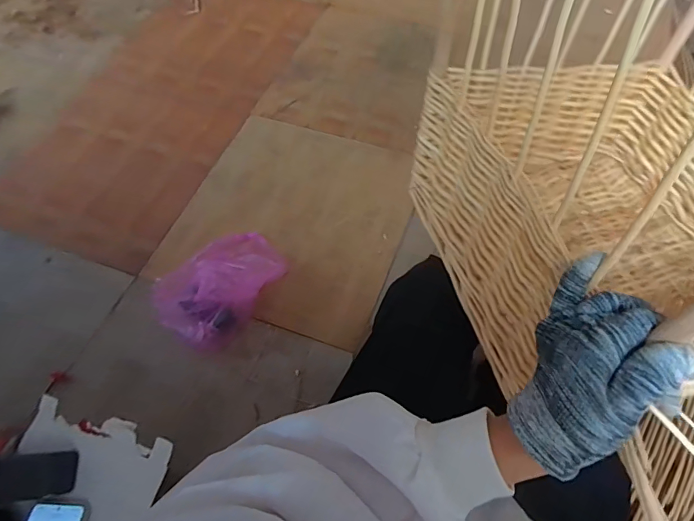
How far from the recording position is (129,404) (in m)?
0.97

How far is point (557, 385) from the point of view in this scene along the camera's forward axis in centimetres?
25.6

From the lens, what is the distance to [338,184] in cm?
137.0

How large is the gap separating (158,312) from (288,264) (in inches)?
12.61

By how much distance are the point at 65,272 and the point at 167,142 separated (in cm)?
49.7

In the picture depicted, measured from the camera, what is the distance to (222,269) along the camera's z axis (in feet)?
3.56

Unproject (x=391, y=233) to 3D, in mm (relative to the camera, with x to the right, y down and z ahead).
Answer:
(121, -73, 1170)

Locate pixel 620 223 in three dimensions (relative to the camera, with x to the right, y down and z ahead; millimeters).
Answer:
(379, -51, 578)

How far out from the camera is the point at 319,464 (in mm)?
330

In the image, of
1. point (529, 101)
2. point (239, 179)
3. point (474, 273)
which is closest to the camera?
point (474, 273)

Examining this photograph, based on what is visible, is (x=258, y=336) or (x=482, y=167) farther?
(x=258, y=336)

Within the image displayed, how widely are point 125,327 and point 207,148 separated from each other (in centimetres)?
69.0

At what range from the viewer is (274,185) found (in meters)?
1.36

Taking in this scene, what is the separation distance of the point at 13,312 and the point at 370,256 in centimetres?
99.3

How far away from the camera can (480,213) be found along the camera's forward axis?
1.454 ft

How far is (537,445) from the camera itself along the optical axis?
262 mm

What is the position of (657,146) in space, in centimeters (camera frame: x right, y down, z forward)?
(42.7, -15.6, 56.9)

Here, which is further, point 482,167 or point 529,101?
point 529,101

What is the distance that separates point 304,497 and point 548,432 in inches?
6.98

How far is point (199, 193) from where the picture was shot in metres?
1.34

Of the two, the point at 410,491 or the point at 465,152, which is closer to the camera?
the point at 410,491

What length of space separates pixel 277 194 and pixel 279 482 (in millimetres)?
1097

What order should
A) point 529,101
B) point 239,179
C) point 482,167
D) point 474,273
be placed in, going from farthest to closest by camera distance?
point 239,179 → point 529,101 → point 474,273 → point 482,167
